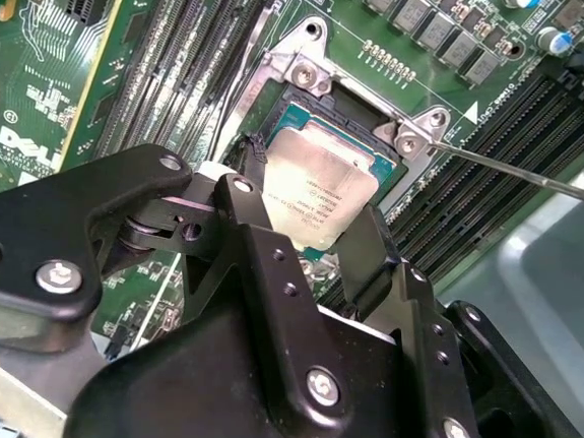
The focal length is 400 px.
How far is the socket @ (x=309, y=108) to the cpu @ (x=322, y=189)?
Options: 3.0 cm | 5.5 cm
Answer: 3.0 cm
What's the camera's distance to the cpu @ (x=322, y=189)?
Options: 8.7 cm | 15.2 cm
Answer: 15.2 cm
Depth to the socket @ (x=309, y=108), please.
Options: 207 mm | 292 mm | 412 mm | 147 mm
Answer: 147 mm
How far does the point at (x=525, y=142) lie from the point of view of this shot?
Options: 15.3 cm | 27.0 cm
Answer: 15.3 cm
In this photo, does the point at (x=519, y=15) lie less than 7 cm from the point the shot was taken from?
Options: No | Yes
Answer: No
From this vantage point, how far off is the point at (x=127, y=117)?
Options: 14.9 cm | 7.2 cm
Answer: 14.9 cm
